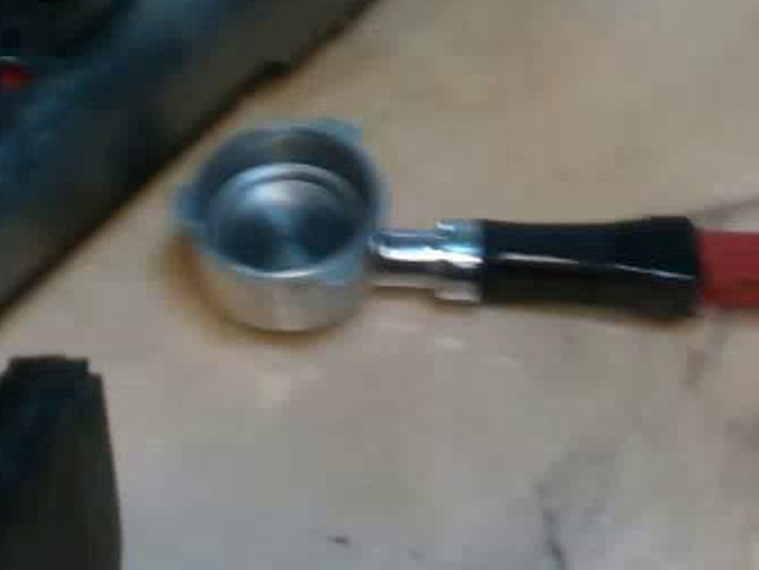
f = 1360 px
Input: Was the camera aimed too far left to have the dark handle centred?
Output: yes
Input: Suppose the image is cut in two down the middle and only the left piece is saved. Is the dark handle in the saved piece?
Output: no
